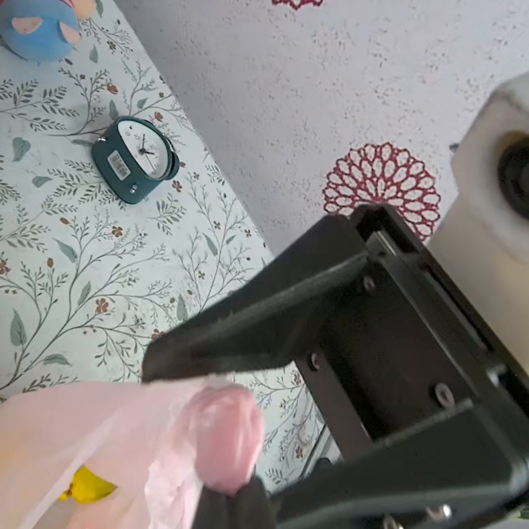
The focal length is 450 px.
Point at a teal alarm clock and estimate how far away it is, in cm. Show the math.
Location: (133, 154)
Edge pixels: (104, 177), (162, 134)
Size in the image = √((162 − 104)² + (177 − 134)²) = 72 px
Real size ≈ 8.7 cm
Depth = focal length × real size ÷ size in the image = 450 × 8.7 ÷ 72 = 54.4 cm
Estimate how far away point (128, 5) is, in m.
0.745
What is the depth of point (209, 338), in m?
0.136
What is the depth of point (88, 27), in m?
0.602
